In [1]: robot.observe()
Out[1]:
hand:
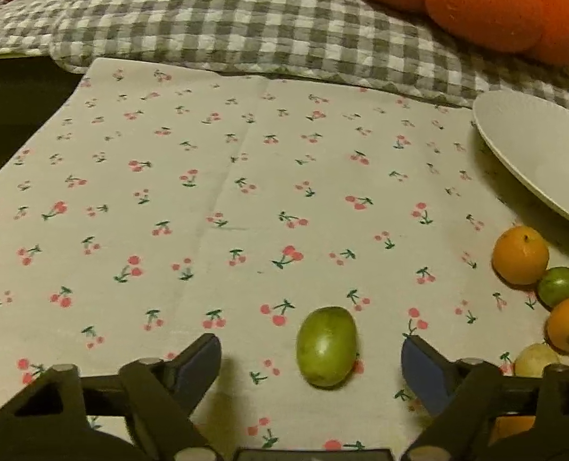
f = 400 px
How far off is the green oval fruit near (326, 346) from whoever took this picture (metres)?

The z-distance from the camera to the green oval fruit near (326, 346) is 0.158 meters.

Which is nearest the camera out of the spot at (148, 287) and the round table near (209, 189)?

Weighing the spot at (148, 287) against the round table near (209, 189) for camera distance, the nearer is the spot at (148, 287).

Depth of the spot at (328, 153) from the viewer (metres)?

The spot at (328, 153) appears at a camera distance of 0.282 meters.

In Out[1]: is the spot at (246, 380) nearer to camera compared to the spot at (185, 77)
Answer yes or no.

Yes.

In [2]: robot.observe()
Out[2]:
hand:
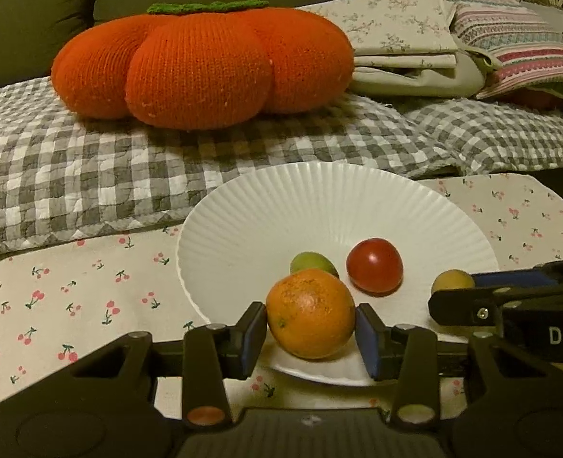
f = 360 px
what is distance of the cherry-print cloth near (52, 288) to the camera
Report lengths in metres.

The scene depth at the cherry-print cloth near (52, 288) is 0.223 meters.

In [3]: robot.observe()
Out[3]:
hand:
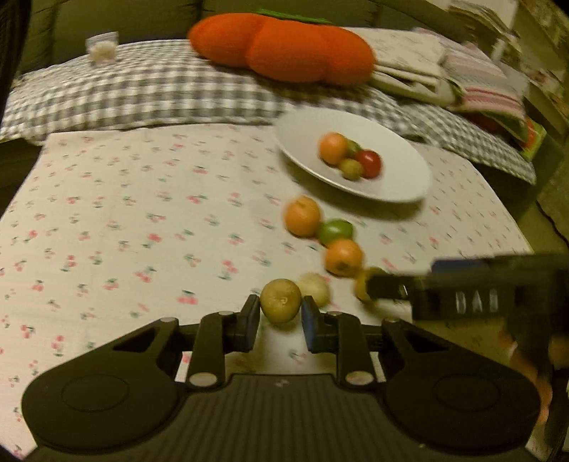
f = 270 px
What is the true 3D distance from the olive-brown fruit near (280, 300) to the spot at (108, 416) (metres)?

The estimated distance from the spot at (108, 416) to the olive-brown fruit near (280, 300) is 0.109 meters.

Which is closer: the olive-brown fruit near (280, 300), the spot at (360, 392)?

Between the olive-brown fruit near (280, 300) and the spot at (360, 392), the one that comes first in depth is the spot at (360, 392).

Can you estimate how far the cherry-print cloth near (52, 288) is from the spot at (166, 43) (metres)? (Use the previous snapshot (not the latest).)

The 3D distance between the spot at (166, 43) and the cherry-print cloth near (52, 288) comes to 0.212 meters.

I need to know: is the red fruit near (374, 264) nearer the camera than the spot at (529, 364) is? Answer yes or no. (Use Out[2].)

No.

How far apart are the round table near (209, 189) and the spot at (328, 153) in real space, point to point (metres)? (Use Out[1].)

The spot at (328, 153) lies at a distance from the round table near (209, 189) of about 0.091 meters.

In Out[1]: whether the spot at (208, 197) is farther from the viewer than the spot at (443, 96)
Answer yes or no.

No.

